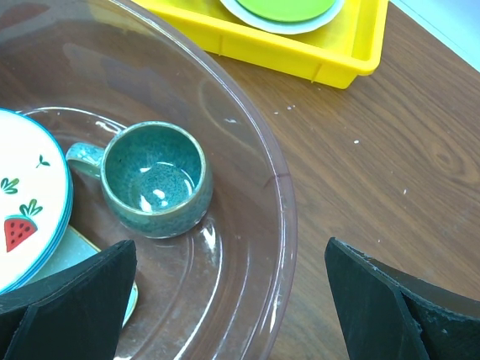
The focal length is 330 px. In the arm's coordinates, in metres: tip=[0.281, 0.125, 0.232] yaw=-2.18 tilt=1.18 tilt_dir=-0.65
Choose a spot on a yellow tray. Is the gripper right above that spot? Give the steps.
Yellow tray: pixel (298, 54)
Spot straight below the gripper: (212, 284)
Error right in the image ≈ 0.092 m
Error up in the image ≈ 0.254 m
Image right, in the arm's axes = (cos(yaw), sin(yaw)) = (cos(-2.18), sin(-2.18)) = (-0.572, -0.820)
Image up, in the arm's axes = (-sin(yaw), cos(yaw)) = (0.820, -0.572)
Move = error right * image right + error up * image up = 0.092 * (-0.572, -0.820) + 0.254 * (0.820, -0.572) = (0.156, -0.221) m
Goal = tip + move = (0.281, 0.125) + (0.156, -0.221) = (0.437, -0.096) m
Distance to move = sqrt(0.156^2 + (-0.221)^2) = 0.271 m
Lined up (within 0.02 m)? 0.271 >= 0.02, so no
